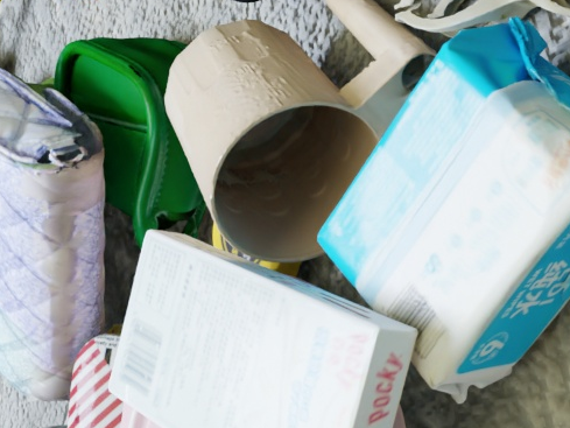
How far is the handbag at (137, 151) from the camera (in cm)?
65.6
